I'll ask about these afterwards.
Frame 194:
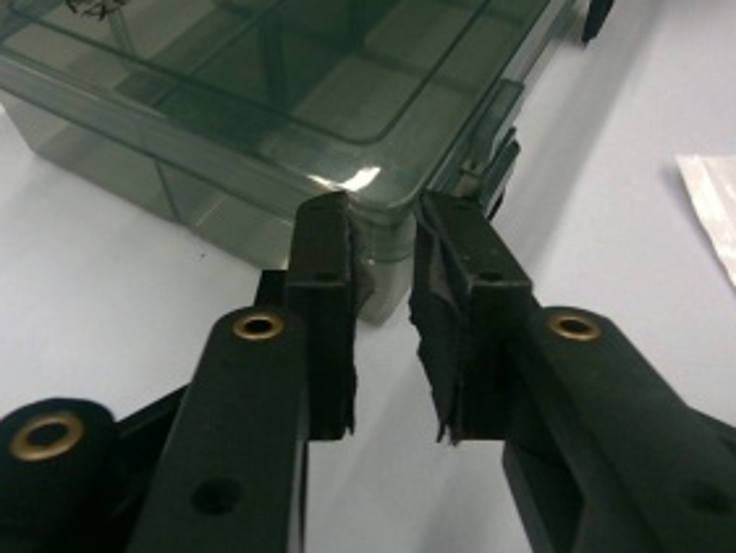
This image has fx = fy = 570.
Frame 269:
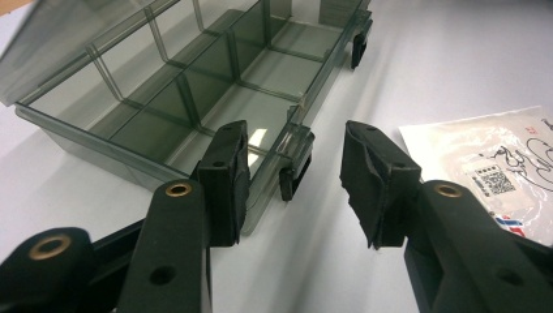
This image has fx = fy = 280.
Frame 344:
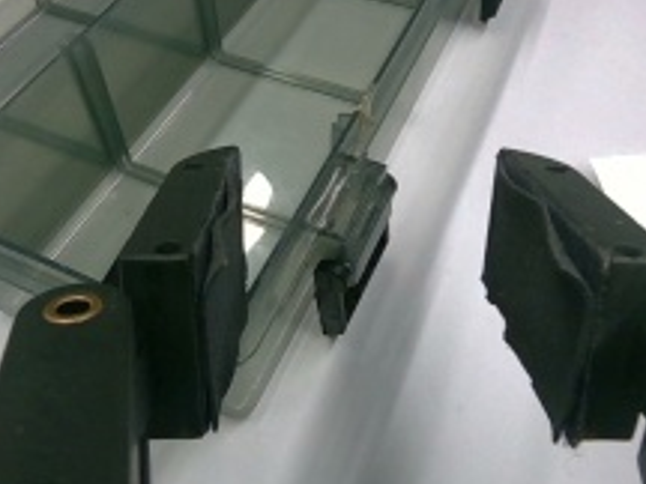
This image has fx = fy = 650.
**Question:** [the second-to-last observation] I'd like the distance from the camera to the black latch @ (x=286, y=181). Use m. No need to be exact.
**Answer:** 0.13 m.

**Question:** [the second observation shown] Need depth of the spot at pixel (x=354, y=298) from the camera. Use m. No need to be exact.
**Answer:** 0.12 m.

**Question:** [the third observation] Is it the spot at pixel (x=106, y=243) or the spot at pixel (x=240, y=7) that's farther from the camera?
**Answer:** The spot at pixel (x=240, y=7).

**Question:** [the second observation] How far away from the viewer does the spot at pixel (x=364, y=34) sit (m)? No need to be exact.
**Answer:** 0.19 m.

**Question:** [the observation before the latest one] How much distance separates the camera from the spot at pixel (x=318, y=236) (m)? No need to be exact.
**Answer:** 0.13 m.

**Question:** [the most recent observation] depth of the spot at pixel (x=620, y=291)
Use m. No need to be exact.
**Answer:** 0.07 m.

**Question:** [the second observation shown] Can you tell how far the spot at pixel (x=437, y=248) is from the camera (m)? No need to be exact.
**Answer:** 0.06 m.

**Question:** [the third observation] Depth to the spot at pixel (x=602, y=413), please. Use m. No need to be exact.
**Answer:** 0.08 m.

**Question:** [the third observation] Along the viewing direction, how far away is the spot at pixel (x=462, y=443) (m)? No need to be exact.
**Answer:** 0.13 m.

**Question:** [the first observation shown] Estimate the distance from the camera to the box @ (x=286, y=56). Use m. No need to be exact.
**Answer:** 0.17 m.

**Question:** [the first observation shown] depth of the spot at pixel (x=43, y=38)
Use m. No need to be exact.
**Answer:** 0.14 m.

